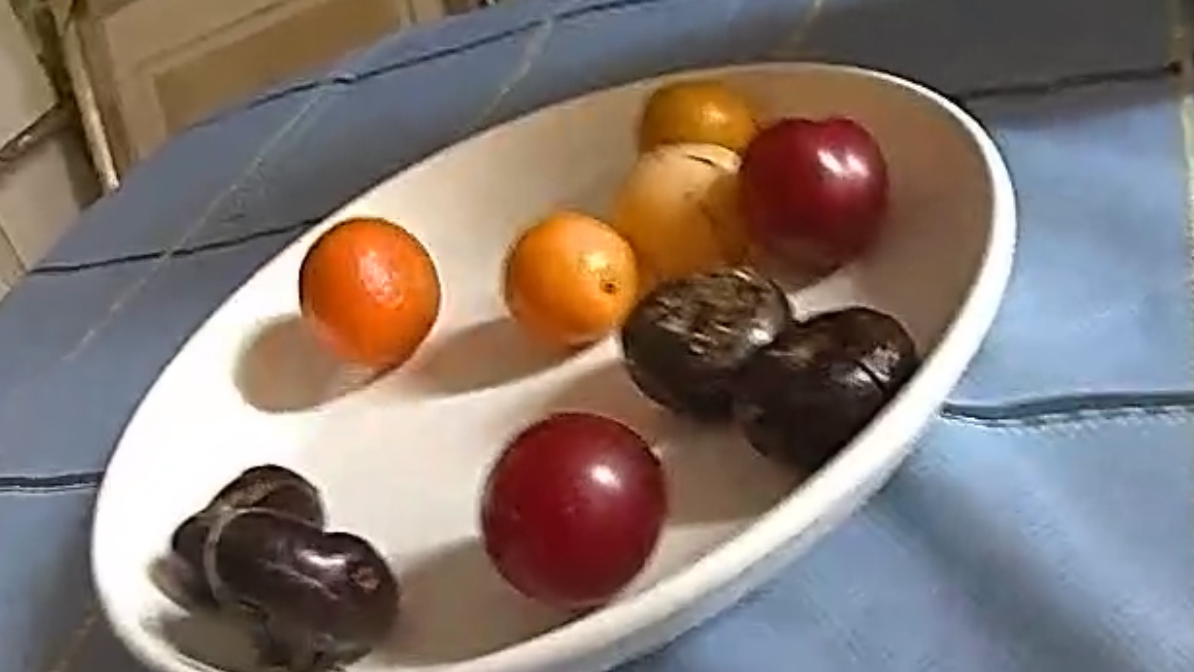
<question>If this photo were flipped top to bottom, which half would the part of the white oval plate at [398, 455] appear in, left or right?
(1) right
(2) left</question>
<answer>2</answer>
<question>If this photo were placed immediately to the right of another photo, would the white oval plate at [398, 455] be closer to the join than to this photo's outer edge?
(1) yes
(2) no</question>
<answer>1</answer>
